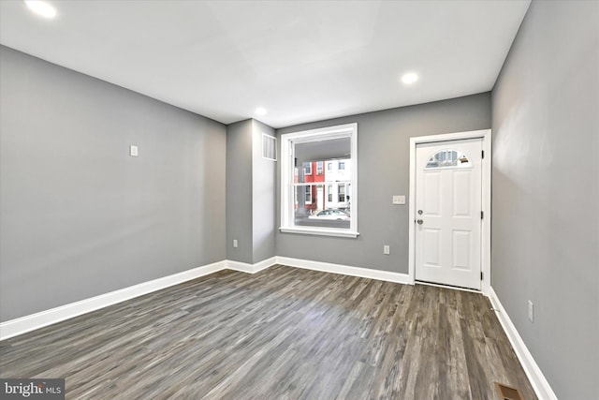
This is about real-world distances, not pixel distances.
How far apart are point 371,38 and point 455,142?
6.72 feet

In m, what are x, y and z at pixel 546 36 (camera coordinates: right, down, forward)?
(1.48, -0.98, 1.46)

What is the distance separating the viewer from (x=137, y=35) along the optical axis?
2018mm

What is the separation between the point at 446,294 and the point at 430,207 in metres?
1.15

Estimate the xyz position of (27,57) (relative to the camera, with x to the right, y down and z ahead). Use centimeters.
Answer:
(-252, -132, 226)

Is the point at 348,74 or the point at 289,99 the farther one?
the point at 289,99

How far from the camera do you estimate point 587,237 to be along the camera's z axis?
1043 mm

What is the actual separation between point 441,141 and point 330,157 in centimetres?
173

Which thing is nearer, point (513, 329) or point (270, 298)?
point (513, 329)

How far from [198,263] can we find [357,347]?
281 centimetres

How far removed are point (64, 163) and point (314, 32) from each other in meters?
2.74

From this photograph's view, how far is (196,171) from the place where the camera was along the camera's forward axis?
152 inches

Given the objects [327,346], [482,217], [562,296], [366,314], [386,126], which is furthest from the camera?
[386,126]

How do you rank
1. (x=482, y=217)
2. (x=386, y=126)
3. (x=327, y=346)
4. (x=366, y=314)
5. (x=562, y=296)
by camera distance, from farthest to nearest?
(x=386, y=126)
(x=482, y=217)
(x=366, y=314)
(x=327, y=346)
(x=562, y=296)

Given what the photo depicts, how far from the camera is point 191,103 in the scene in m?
3.44

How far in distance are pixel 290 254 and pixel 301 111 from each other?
8.09 ft

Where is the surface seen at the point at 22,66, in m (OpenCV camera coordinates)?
(-2.54, -1.22, 2.24)

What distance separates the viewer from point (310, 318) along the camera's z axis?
250cm

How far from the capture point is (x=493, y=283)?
2871mm

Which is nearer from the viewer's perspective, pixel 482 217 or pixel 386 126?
pixel 482 217

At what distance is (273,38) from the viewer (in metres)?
2.06

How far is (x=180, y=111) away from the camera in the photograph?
142 inches

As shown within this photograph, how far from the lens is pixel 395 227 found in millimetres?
3615
